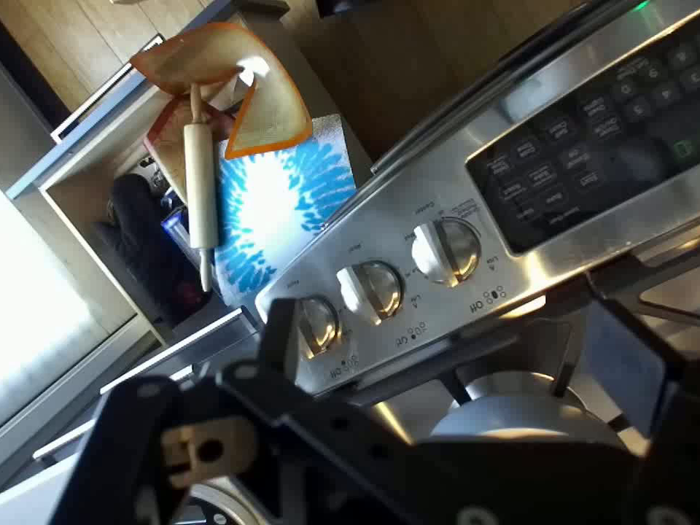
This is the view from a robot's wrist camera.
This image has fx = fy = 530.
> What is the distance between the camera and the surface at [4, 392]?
1.133 metres.
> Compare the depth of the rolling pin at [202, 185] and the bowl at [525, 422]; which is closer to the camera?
The bowl.
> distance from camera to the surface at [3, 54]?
1.384 metres.
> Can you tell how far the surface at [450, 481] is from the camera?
0.076 metres.
